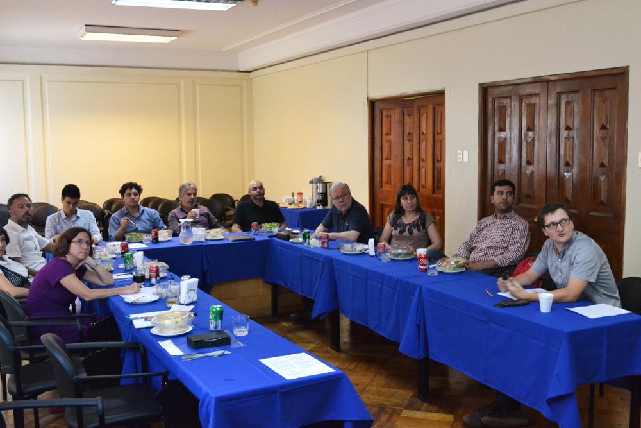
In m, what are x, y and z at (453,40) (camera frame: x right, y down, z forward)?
(1.33, -1.74, 6.43)

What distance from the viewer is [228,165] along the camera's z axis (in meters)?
10.6

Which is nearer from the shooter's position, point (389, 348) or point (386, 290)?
point (386, 290)

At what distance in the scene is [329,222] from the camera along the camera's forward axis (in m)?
6.00

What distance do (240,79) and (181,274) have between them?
564cm

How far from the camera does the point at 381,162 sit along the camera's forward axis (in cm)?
780

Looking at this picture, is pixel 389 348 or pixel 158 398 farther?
pixel 389 348

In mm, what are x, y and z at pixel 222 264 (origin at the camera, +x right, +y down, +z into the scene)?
(-867, 443, 5699)

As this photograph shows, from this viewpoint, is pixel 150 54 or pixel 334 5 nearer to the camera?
pixel 334 5

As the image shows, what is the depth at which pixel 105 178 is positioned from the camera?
31.9 feet

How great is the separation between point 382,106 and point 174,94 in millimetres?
3898

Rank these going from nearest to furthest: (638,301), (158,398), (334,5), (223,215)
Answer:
(158,398), (638,301), (334,5), (223,215)

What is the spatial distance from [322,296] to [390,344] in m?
0.72

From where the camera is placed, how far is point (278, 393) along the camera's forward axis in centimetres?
245

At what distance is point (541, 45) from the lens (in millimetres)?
5500

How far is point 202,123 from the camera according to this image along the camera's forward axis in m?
10.3

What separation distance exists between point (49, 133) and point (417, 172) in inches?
216

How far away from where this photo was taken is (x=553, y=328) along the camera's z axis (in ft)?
9.71

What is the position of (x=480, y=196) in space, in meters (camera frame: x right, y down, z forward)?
(1.55, -0.17, 6.24)

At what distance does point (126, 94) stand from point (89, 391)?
7.45 m

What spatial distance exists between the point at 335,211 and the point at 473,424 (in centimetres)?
272

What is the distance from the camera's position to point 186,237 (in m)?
5.66

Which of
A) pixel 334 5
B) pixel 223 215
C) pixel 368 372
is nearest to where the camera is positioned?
pixel 368 372
